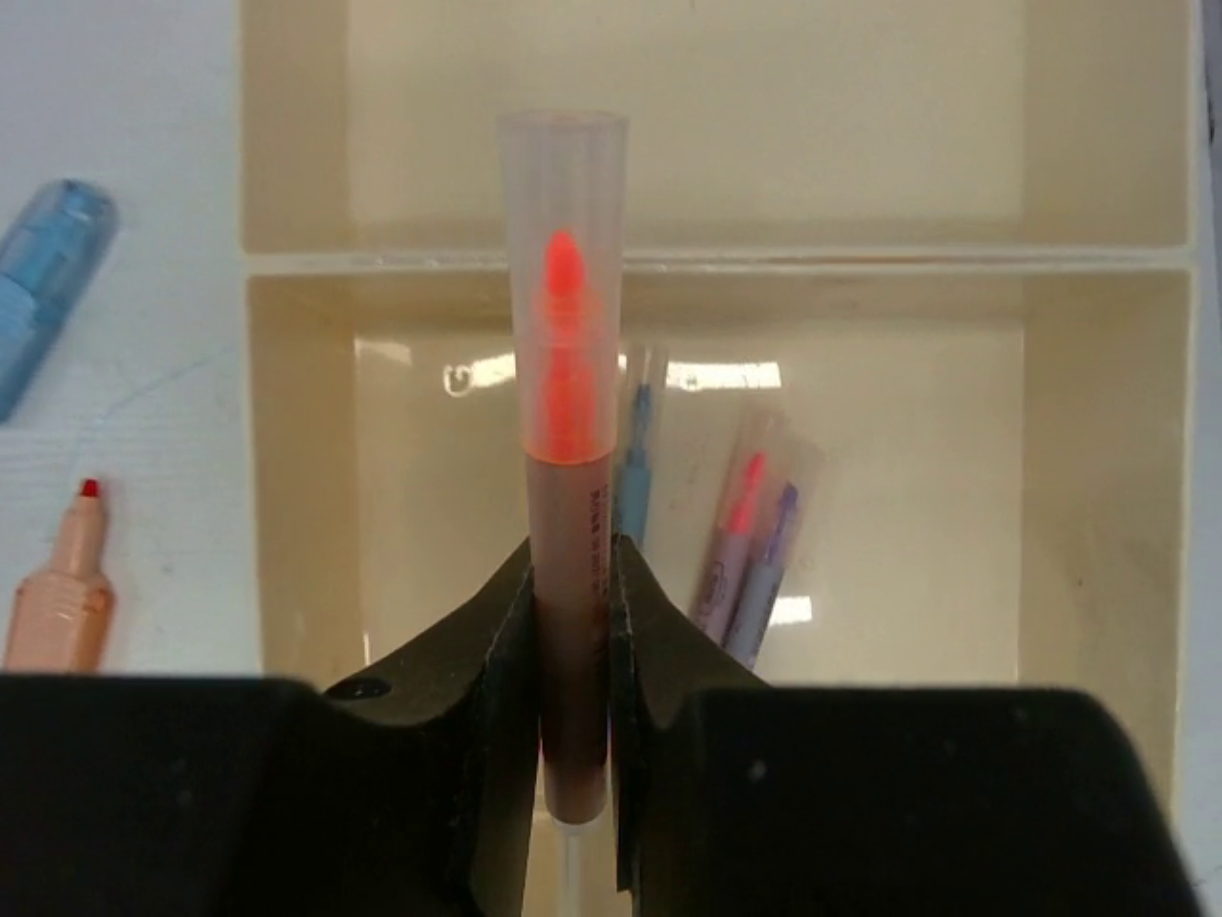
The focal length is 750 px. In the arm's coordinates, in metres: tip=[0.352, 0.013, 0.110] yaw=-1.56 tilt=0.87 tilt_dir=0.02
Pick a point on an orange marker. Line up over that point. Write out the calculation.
Orange marker: pixel (65, 600)
Where the gripper would land: (580, 552)
Offset right in the picture: about -0.168 m
Offset up in the picture: about -0.027 m
Picture right, in the arm's axes = (cos(yaw), sin(yaw)) = (cos(-1.56), sin(-1.56)) = (0.011, -1.000)
Picture up, in the arm's axes = (-sin(yaw), cos(yaw)) = (1.000, 0.011)
Move = offset right * picture right + offset up * picture up = -0.168 * (0.011, -1.000) + (-0.027) * (1.000, 0.011) = (-0.029, 0.168) m
Goal = tip + move = (0.352, 0.013) + (-0.029, 0.168) = (0.323, 0.181) m
Distance to move = sqrt((-0.029)^2 + 0.168^2) = 0.170 m
Lined up to begin with (within 0.02 m)? 0.170 >= 0.02, so no
